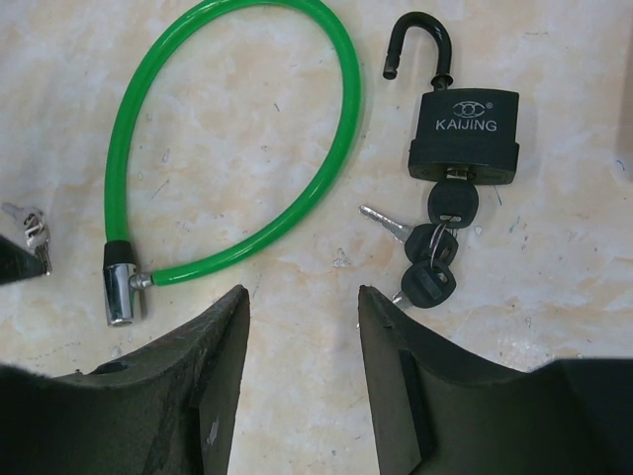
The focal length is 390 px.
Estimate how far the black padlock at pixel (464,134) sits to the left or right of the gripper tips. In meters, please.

right: 0.084m

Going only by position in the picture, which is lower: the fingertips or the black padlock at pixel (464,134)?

the fingertips

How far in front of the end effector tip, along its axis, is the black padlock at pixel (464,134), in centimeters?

~9.8cm

